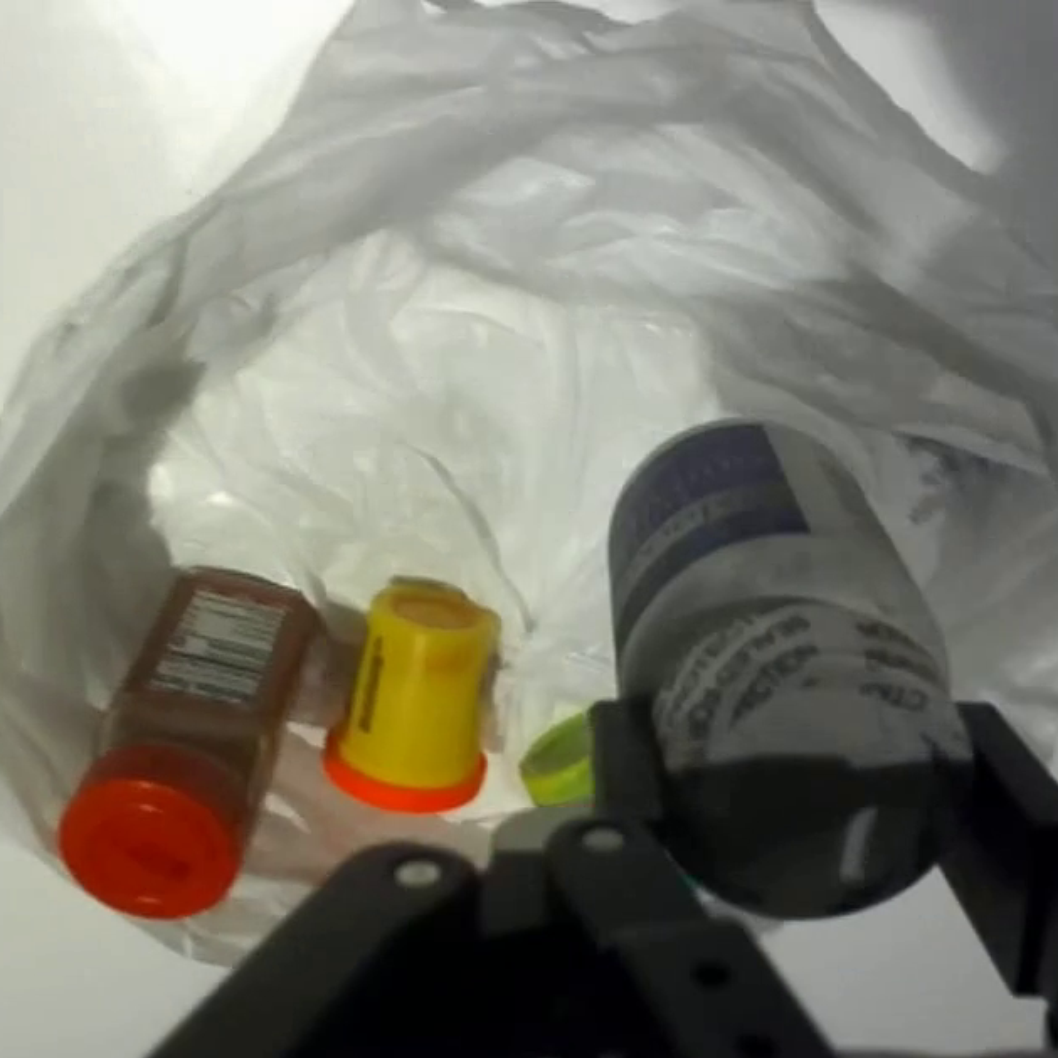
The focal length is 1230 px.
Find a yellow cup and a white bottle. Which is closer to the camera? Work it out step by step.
Yellow cup: at (419, 693), depth ≈ 35.9 cm
White bottle: at (729, 540), depth ≈ 16.7 cm
Depths: 16.7 < 35.9
Closer: white bottle
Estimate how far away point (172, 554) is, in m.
0.376
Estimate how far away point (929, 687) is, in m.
0.149
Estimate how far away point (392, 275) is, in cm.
33.6
